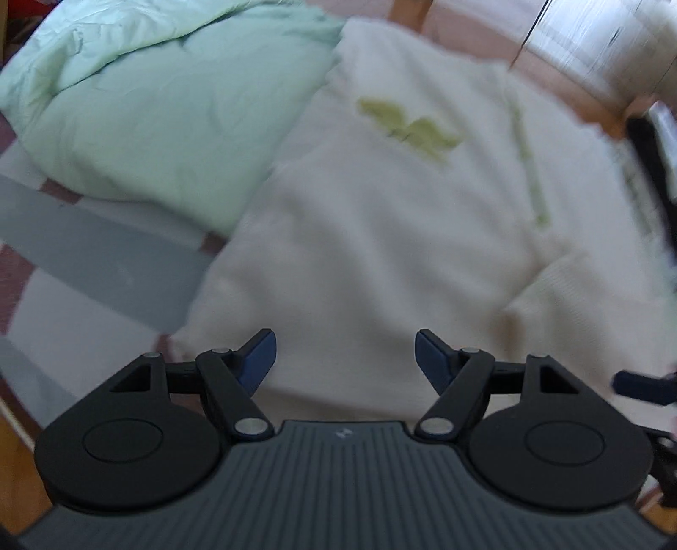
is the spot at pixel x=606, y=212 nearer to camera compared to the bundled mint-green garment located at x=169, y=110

No

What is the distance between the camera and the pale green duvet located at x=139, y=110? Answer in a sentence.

The estimated depth of the pale green duvet located at x=139, y=110 from the camera is 20.0 cm.

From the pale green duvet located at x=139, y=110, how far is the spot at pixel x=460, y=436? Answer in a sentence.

distance from the pale green duvet located at x=139, y=110 to the spot at pixel x=460, y=436 is roughly 29.8 cm

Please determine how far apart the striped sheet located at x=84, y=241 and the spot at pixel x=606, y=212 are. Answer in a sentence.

The straight-line distance between the striped sheet located at x=84, y=241 and the spot at pixel x=606, y=212 is 56.6 cm.

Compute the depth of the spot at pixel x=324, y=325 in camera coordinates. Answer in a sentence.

Measured from the camera, the spot at pixel x=324, y=325 is 17.4 cm away.

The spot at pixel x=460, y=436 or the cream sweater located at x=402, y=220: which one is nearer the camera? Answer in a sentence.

Of the cream sweater located at x=402, y=220 and the spot at pixel x=460, y=436, the one nearer the lens is the spot at pixel x=460, y=436.

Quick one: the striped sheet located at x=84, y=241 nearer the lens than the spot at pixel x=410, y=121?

Yes

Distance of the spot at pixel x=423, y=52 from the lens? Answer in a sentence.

The depth of the spot at pixel x=423, y=52 is 36.0 cm.

